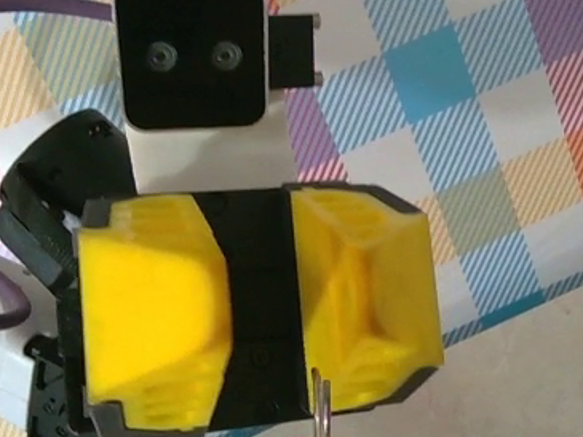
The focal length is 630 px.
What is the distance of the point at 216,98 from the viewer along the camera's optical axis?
0.607ft

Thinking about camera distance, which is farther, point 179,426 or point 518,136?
point 518,136

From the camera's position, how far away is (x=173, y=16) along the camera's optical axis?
6.96 inches

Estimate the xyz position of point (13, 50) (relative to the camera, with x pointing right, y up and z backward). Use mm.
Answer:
(-290, 176, -669)

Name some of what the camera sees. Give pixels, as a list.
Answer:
- thin metal keyring (323,407)

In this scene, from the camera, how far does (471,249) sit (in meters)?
0.77

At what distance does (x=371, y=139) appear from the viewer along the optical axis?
2.381 feet

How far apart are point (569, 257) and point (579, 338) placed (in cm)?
18.0

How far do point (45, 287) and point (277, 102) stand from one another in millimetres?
178

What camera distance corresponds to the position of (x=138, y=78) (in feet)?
0.59

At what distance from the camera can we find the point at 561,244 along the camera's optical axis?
781 mm

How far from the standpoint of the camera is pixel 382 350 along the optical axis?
0.11 metres

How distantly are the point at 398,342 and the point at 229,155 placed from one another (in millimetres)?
98

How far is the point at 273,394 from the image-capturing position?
174 millimetres

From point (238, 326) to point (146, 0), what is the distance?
9.3 centimetres

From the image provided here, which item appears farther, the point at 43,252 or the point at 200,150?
the point at 43,252

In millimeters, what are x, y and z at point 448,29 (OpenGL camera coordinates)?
(177, 213, -710)

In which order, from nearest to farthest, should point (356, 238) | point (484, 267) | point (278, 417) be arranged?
point (356, 238), point (278, 417), point (484, 267)
